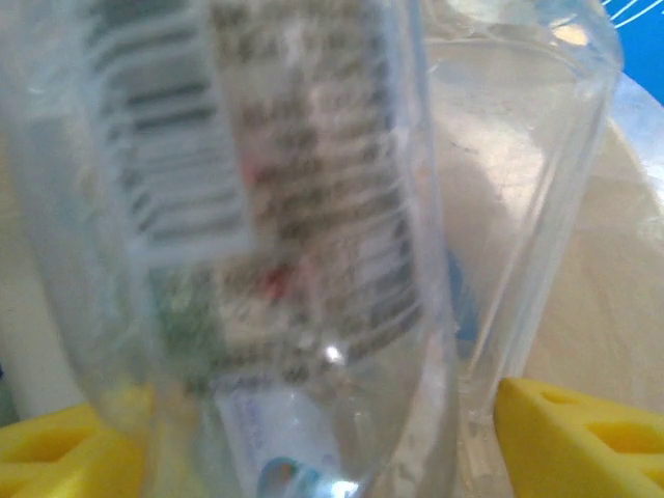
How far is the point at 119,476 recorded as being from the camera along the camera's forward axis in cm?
6.8

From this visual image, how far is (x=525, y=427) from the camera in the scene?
3.13 inches

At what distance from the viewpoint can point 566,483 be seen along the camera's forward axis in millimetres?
66

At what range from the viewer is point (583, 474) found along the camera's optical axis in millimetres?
62

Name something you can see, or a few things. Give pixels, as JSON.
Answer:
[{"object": "blurred clear bottle", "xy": [271, 260]}]

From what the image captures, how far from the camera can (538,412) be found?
0.075 meters

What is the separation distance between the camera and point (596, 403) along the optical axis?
2.97 inches

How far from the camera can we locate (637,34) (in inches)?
11.27

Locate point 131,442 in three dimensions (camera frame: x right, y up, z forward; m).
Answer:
(-0.036, -0.034, 0.071)

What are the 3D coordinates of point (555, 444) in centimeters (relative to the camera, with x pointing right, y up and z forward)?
(3.8, -3.4, 6.9)

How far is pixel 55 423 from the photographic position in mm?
72
